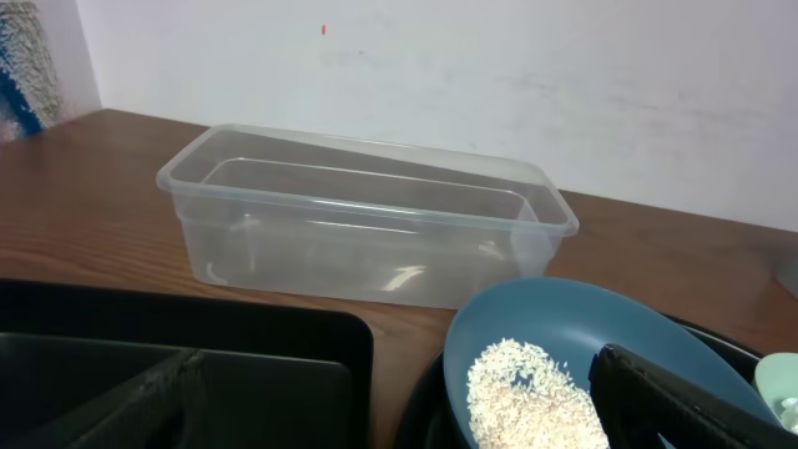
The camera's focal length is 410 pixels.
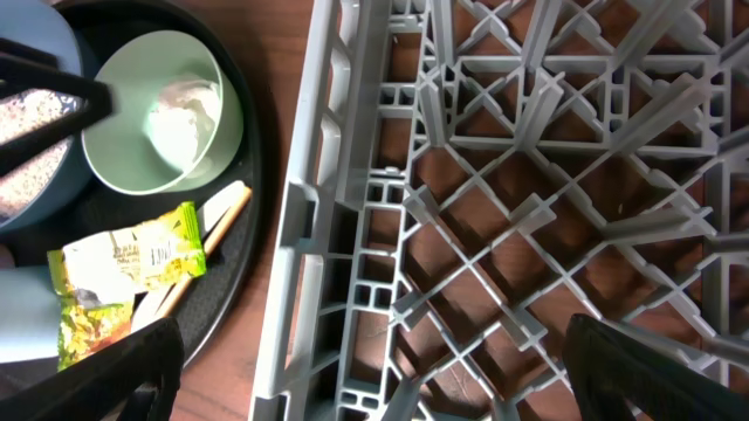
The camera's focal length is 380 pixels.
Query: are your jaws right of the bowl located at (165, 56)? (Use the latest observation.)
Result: yes
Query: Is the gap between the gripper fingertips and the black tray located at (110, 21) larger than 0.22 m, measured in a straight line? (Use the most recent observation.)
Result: yes
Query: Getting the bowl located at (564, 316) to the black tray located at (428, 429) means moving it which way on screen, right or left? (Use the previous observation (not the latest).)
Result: left
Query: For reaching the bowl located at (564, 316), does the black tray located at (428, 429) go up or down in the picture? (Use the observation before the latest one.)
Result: up
